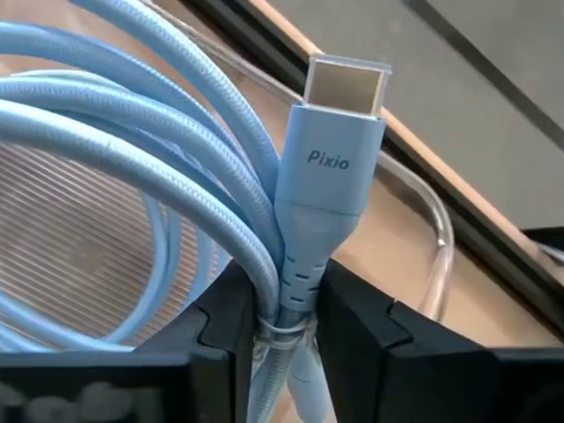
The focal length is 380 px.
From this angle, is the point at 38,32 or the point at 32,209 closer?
the point at 38,32

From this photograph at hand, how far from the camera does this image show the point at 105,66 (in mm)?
82

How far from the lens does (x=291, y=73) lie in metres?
0.23

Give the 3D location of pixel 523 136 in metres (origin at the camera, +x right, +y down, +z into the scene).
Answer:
(0.691, -0.214, 1.143)

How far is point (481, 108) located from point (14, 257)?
121.2 centimetres

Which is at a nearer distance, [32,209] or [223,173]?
[223,173]

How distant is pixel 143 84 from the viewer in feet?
0.28

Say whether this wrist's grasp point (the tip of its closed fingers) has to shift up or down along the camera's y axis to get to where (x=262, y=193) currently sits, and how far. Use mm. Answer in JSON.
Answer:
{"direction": "up", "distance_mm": 23}

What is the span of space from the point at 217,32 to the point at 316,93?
177mm

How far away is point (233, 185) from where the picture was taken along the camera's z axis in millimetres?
86

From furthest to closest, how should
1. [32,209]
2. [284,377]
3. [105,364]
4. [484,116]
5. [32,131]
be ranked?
1. [484,116]
2. [32,209]
3. [284,377]
4. [32,131]
5. [105,364]

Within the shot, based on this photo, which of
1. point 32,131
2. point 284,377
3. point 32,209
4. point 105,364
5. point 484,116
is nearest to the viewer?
point 105,364

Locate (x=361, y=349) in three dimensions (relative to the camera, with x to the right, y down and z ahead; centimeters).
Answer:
(1.5, 2.6, 7.4)

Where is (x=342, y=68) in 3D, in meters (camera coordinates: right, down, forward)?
(0.013, -0.030, 0.081)

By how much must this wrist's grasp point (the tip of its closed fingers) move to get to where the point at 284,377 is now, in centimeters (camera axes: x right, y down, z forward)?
(-0.1, 2.7, -0.6)

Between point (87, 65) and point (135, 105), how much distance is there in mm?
16

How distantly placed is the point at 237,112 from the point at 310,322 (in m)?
0.06

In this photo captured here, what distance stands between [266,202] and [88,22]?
0.19 metres

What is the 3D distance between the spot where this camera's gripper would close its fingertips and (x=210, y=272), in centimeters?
9.2

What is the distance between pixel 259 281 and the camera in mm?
87

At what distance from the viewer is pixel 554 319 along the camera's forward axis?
0.25 meters

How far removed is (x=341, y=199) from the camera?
0.276 feet

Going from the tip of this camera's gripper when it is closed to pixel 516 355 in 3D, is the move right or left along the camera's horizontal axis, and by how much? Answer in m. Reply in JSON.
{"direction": "right", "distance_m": 0.021}

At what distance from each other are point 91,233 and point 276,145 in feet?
0.38

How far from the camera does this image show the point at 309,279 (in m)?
0.09

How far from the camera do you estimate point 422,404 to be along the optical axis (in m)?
0.05

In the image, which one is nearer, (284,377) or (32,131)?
(32,131)
